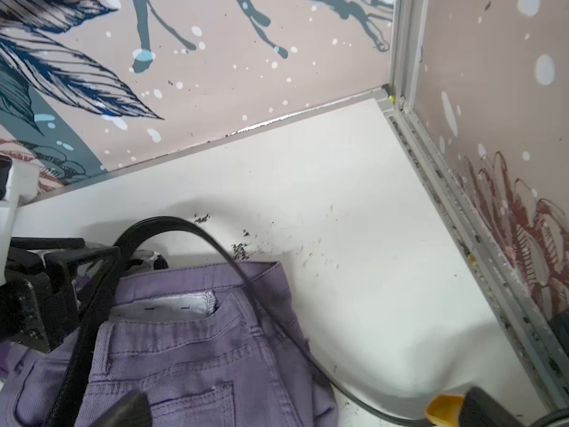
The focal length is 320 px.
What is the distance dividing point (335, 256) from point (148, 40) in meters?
0.397

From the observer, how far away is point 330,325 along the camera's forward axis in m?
0.377

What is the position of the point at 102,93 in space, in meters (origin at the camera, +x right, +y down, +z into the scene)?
(-0.287, -0.176, 0.526)

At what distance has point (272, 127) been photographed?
58.7 cm

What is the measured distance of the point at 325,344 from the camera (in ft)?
1.203

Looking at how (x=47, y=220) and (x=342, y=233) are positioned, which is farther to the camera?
(x=47, y=220)

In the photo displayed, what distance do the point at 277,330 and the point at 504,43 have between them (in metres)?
0.361

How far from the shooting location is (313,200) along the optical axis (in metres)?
0.476

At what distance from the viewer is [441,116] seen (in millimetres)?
490

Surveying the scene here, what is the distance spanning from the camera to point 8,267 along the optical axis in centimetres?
25.9

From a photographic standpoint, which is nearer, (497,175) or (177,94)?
(497,175)

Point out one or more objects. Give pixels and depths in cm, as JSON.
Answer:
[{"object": "belt", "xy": [170, 224], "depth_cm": 48.5}, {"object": "trousers", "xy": [198, 385], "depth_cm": 29.4}]

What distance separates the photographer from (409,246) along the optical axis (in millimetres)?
407

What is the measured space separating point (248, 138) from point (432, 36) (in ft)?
1.071

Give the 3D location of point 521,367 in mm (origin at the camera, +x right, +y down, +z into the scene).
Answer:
(252, 152, 313)

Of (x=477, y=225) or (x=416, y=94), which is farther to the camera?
(x=416, y=94)

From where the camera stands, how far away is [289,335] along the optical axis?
1.126 ft

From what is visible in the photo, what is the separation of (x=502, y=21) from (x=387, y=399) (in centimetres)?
37.7
